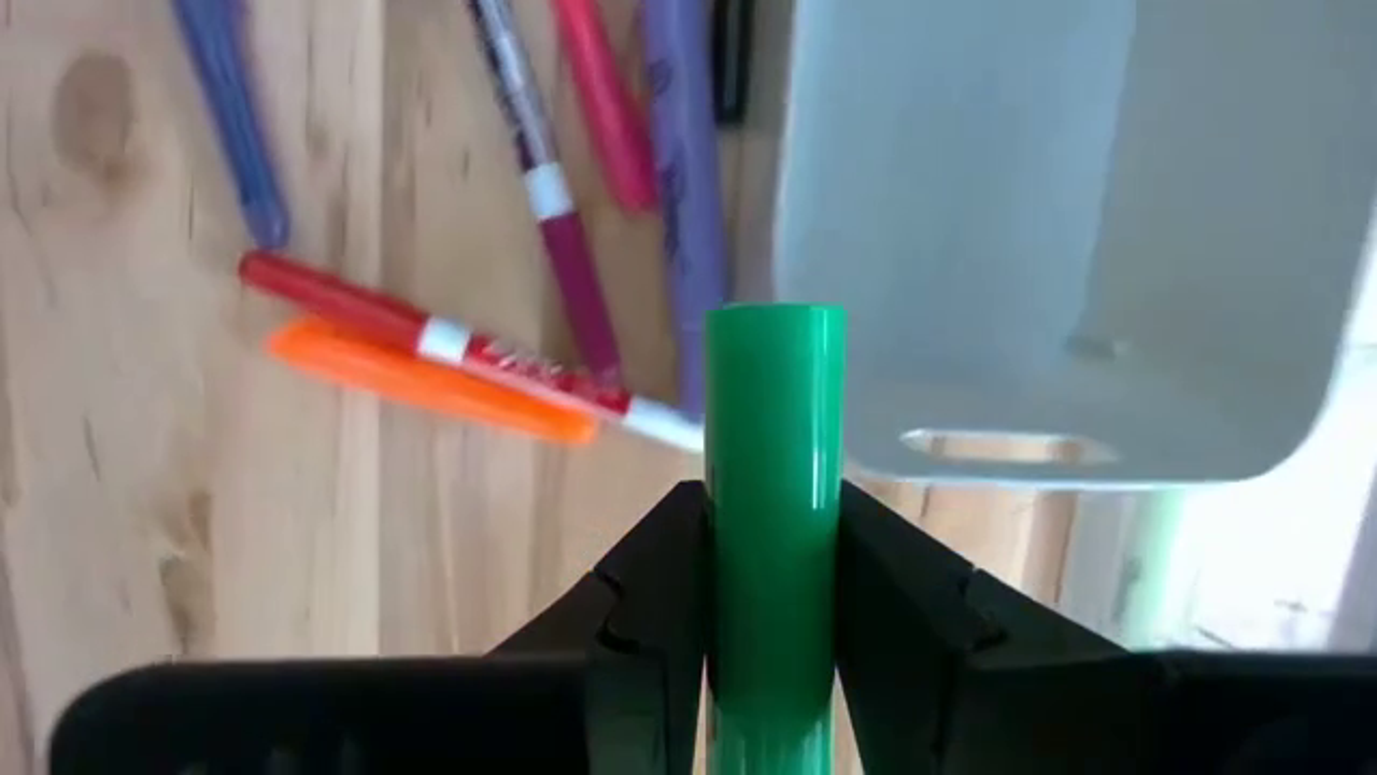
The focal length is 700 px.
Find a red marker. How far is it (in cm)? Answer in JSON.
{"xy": [356, 308], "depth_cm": 18.1}
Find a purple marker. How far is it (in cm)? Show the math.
Position in the image: (700, 287)
Opposite edges: (665, 209), (721, 204)
Apparent size = sqrt((721 - 665)^2 + (209 - 204)^2) = 56 px
True size: about 1.6 cm
Distance = focal length * true size / apparent size = 700 * 1.6 / 56 = 20.0 cm
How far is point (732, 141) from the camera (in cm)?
20.3
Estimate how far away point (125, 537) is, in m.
0.188
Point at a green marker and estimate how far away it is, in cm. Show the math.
Position in the image: (777, 345)
Opposite edges: (715, 540), (835, 540)
Apparent size = 835 - 715 = 120 px
True size: about 1.4 cm
Distance = focal length * true size / apparent size = 700 * 1.4 / 120 = 8.2 cm
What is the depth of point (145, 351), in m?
0.181
